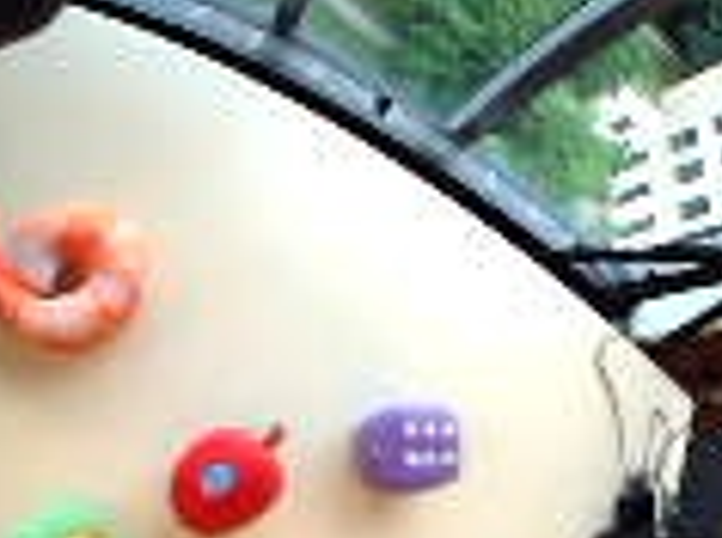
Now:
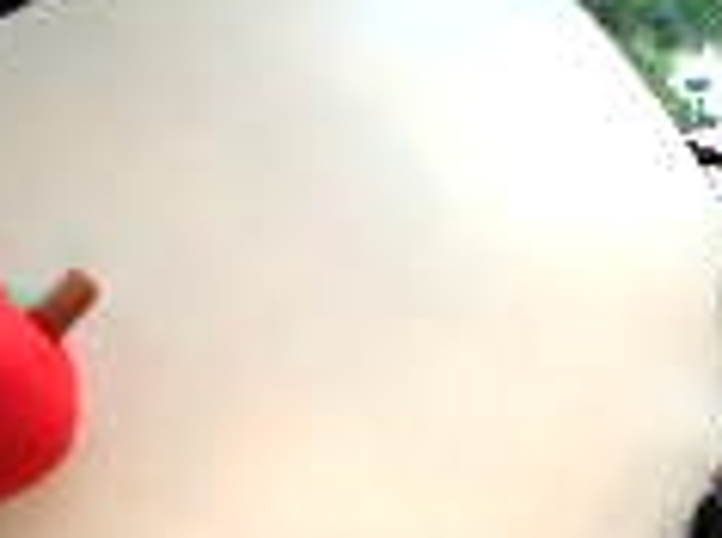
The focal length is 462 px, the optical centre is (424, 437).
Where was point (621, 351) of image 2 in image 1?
[525, 421]
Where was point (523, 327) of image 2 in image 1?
[462, 422]
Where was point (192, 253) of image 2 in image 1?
[308, 420]
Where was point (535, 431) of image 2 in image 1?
[480, 474]
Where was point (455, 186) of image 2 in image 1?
[414, 363]
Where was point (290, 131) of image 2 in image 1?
[337, 357]
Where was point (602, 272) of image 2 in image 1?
[503, 381]
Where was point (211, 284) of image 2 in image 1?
[317, 432]
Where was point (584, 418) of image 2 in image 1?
[509, 462]
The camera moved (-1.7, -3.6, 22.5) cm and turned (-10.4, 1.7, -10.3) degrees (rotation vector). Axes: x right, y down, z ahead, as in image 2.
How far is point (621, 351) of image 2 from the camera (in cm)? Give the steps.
Match in image 1: (525, 421)
Lens distortion: too large to triangulate
Estimated depth ≈ 27.2 cm
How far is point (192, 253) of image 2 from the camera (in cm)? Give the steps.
Match in image 1: (308, 420)
Lens distortion: too large to triangulate
Estimated depth ≈ 14.9 cm
